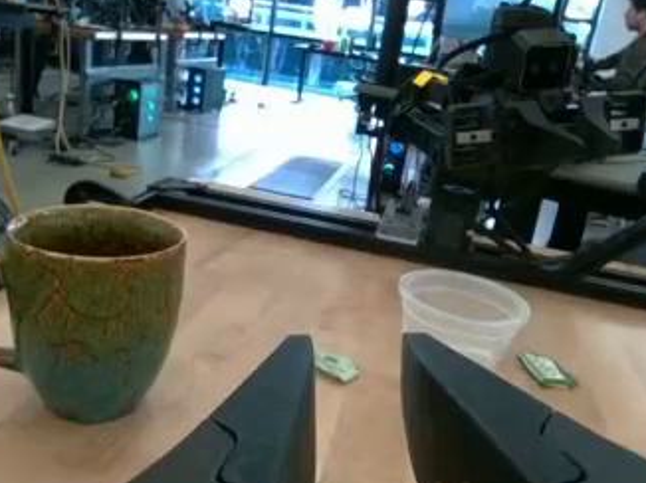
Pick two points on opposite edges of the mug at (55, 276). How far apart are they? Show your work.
Physical span ≈ 11.7 cm
Endpoints: (35, 387), (68, 206)
Apparent span = sqrt((68 - 35)^2 + (387 - 206)^2) = 184 px
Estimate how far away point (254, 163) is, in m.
4.794
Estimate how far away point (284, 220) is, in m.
0.804
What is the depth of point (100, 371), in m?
0.370
